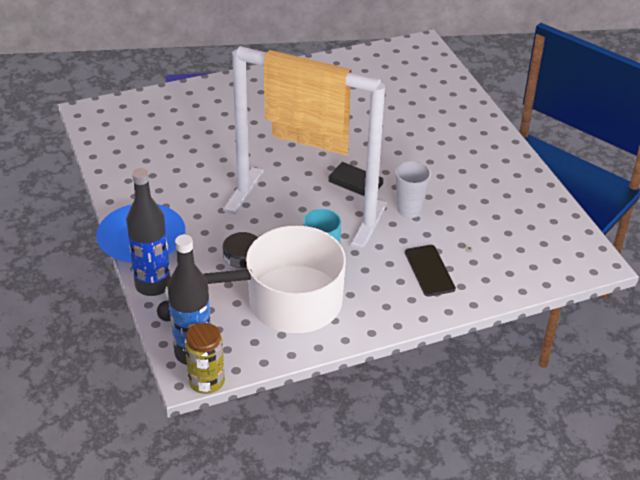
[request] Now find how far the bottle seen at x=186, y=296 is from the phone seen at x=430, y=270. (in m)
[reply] 0.58 m
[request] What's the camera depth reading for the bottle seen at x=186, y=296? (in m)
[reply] 2.10 m
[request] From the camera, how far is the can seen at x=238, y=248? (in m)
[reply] 2.43 m
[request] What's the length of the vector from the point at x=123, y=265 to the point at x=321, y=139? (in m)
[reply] 0.50 m
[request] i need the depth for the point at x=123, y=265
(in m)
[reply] 2.43 m
